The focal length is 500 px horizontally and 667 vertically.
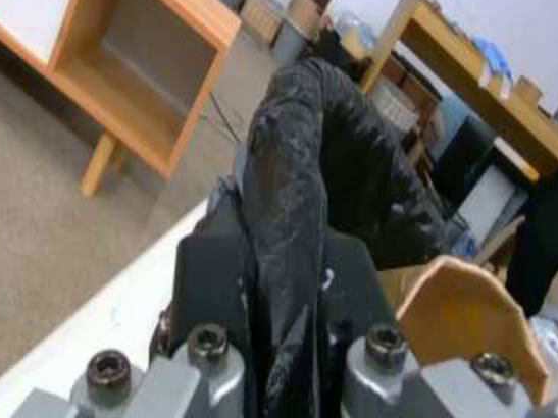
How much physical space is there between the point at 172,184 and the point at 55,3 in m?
0.523

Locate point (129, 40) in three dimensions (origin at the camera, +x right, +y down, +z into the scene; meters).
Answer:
(-0.384, -0.325, 1.246)

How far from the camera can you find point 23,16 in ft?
3.112

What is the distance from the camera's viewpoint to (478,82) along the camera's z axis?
10.074 ft

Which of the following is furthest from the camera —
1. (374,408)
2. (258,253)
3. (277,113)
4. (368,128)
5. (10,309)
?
(10,309)

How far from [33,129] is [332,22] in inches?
110.49

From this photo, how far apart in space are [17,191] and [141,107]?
1.069 ft

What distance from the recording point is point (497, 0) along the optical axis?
12.513 feet

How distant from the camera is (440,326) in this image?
0.229m

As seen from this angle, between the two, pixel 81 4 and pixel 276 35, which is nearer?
pixel 81 4

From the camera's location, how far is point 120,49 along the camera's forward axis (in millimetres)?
1253

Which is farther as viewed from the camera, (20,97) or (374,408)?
(20,97)

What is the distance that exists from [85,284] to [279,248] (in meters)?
0.887

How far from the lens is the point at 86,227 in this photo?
39.56 inches

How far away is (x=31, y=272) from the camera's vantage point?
82.8cm

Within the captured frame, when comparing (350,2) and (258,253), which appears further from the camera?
(350,2)

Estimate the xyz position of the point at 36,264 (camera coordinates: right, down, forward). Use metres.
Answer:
(-0.435, 0.074, 0.846)

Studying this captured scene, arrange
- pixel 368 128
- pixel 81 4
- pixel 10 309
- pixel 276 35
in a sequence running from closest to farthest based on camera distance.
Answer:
1. pixel 368 128
2. pixel 10 309
3. pixel 81 4
4. pixel 276 35

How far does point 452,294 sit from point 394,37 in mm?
3075

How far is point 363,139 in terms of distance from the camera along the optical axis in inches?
8.02

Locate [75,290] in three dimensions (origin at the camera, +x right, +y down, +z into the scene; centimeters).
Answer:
(-37.2, 11.1, 87.5)

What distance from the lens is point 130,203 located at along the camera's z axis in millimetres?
1172

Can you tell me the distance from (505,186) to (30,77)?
9.294 ft
